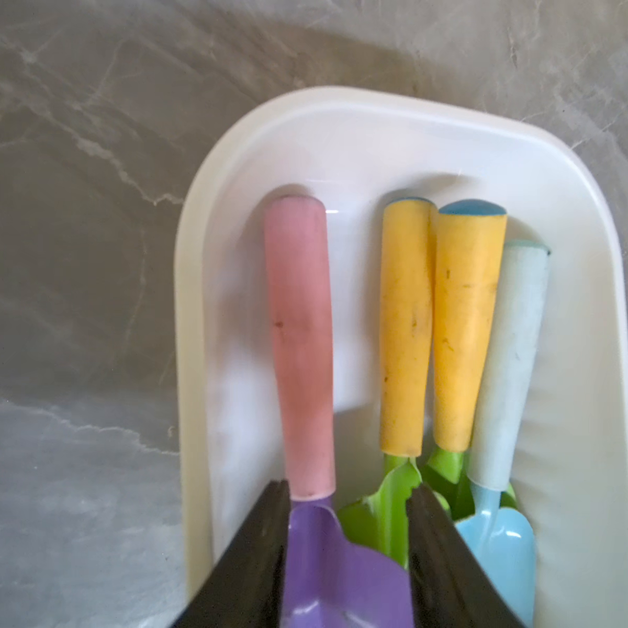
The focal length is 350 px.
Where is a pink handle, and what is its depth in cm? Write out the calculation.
Location: (295, 214)
Edges: (273, 350), (332, 346)
Span in pixels = √((332 - 273)² + (350 - 346)²) = 59 px
Actual span ≈ 2.1 cm
Distance from the camera = focal length · actual span / span in pixels = 350 · 2.1 / 59 = 12.5 cm
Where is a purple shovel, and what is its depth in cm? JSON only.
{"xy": [344, 583], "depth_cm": 11.5}
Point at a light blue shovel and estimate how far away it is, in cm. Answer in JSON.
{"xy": [497, 533], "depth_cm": 16.2}
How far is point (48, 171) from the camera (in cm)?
12.4
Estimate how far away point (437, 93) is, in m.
0.192
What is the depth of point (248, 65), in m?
0.153
